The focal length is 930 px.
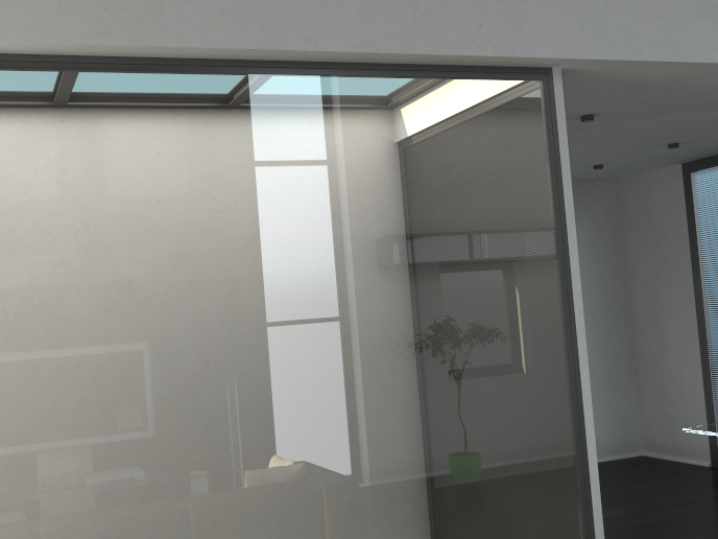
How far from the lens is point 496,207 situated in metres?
4.34

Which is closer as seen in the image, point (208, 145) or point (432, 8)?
point (208, 145)

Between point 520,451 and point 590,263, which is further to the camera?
point 590,263

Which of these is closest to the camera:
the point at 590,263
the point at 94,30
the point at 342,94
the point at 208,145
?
the point at 94,30

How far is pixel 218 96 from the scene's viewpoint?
386 centimetres

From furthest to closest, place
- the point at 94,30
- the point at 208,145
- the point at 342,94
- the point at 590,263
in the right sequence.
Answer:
the point at 590,263 > the point at 342,94 > the point at 208,145 > the point at 94,30

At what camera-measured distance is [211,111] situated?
3.84m

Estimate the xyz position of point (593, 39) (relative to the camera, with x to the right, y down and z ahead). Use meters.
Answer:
(1.11, -1.09, 4.43)

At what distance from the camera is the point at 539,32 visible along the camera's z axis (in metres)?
4.31

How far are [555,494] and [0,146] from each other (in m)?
2.87

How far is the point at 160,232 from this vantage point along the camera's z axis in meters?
3.72

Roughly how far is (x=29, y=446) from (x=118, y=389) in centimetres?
39

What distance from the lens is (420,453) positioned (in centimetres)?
410

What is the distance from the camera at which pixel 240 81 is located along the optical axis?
12.8 feet

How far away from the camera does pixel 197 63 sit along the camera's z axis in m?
3.83

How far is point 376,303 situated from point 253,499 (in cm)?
99

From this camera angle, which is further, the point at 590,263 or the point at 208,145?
the point at 590,263

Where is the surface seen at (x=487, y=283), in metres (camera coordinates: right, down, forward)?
(0.59, 0.06, 4.29)

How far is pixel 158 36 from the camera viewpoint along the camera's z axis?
143 inches

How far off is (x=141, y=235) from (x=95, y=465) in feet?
3.01

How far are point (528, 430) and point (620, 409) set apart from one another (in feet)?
16.7

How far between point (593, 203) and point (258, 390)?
6.05 m

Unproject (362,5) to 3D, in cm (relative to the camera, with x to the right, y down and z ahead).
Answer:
(1, -113, 398)
